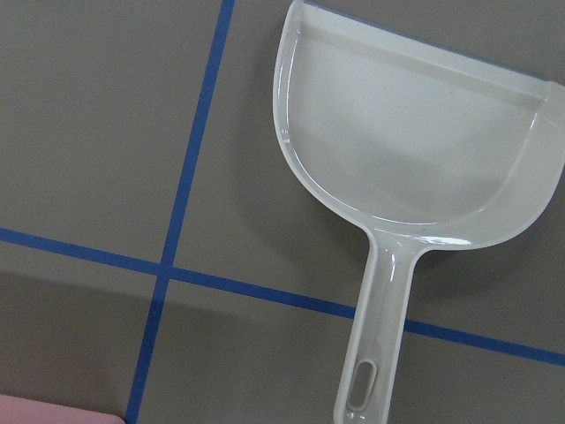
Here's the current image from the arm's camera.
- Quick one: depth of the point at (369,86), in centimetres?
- 33.9cm.
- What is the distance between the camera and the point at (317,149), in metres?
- 0.337m.
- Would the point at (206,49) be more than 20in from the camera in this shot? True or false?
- False.
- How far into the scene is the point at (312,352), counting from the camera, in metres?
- 0.339m.
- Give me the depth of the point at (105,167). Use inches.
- 12.9in.
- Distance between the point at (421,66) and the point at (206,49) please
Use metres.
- 0.178m.
